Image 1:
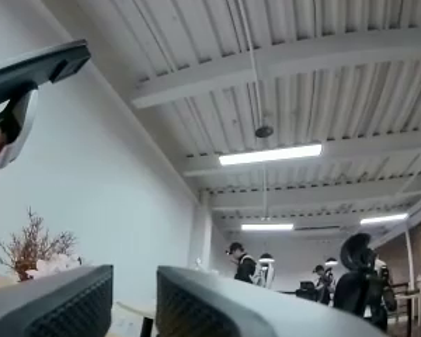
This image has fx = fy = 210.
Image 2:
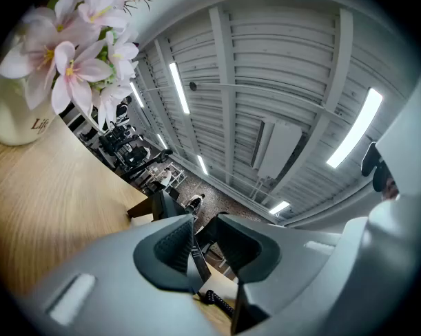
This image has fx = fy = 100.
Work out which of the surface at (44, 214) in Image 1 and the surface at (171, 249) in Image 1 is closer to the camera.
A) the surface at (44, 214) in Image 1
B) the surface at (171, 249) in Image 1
A
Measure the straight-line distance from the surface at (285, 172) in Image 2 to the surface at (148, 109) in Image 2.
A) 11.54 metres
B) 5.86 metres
B
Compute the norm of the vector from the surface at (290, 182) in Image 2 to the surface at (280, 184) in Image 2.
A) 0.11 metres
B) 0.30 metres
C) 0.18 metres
B
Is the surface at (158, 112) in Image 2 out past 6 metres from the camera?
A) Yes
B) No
B
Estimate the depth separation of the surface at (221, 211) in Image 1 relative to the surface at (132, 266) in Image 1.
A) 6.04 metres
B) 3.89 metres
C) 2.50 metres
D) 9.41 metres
C
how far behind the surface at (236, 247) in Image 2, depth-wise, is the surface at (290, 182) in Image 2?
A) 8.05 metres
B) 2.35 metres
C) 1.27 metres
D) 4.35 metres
B
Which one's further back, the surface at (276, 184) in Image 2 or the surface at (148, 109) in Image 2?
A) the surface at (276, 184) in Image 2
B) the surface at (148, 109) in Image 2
B
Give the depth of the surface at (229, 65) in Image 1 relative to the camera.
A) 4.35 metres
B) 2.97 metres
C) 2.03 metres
C
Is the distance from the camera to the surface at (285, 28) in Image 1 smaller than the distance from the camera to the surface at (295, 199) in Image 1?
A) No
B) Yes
B
